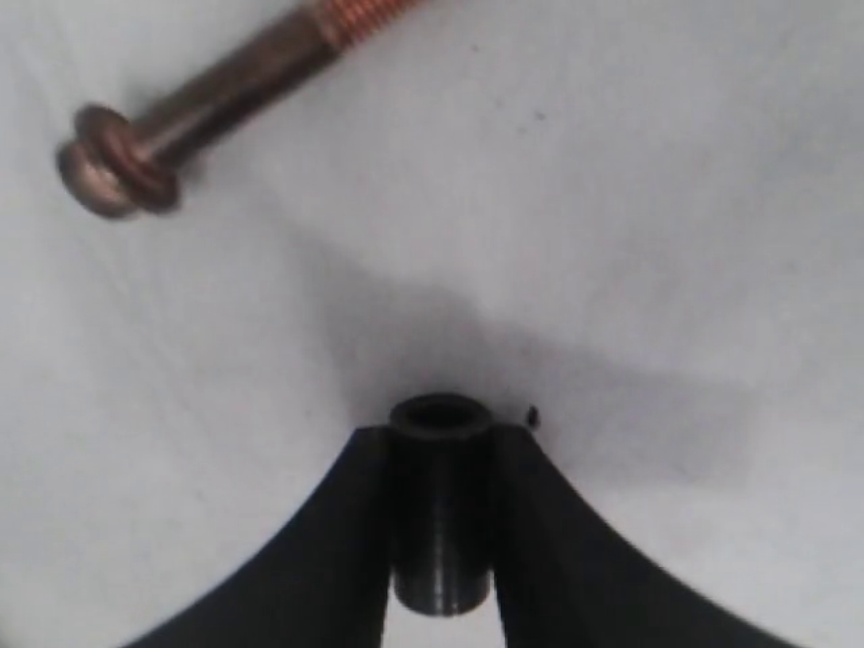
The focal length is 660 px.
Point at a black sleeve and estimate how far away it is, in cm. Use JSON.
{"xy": [442, 513], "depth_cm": 10.6}
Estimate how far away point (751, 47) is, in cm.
10.9
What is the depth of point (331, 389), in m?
0.132
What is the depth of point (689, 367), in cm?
12.6
